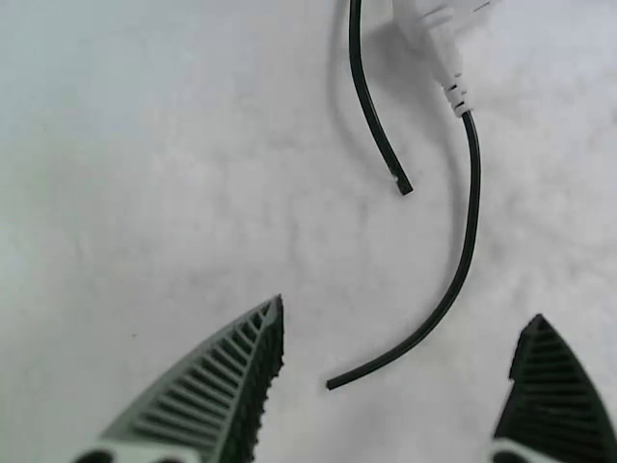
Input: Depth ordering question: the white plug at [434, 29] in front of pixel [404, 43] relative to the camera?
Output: Yep
